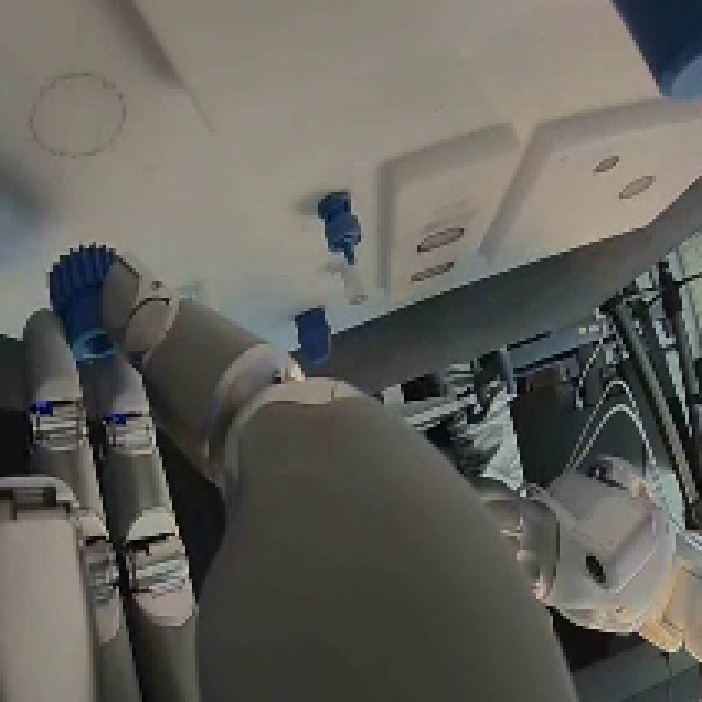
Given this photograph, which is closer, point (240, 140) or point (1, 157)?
point (1, 157)

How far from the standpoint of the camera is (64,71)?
0.253 ft

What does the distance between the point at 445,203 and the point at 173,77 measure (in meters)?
0.124

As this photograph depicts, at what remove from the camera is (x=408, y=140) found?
156mm

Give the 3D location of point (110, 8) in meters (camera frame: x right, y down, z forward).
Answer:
(-0.042, -0.057, 0.072)

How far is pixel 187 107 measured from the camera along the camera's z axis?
4.13 inches

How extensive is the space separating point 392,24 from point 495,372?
149.5cm

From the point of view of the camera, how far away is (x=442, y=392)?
69.28 inches

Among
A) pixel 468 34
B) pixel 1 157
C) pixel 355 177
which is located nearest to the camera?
pixel 1 157

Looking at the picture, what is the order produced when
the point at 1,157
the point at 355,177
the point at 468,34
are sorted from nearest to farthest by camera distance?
the point at 1,157
the point at 468,34
the point at 355,177

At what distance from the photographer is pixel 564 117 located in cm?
17.1

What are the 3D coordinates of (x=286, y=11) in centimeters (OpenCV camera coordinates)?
(-1.0, -5.9, 8.9)

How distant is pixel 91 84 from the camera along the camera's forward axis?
8.4 centimetres

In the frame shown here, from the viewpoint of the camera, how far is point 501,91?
0.145m

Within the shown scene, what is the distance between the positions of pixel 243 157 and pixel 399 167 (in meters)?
0.061

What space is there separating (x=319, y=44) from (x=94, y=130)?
0.057 metres

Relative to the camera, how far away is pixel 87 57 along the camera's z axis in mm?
78

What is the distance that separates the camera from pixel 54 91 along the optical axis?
0.079 metres

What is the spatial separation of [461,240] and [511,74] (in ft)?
0.317

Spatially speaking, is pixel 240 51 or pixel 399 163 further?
pixel 399 163

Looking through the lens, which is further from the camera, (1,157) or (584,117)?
(584,117)

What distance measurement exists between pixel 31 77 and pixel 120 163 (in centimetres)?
3.7

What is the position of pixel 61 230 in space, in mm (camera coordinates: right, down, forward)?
(-86, -34, 118)
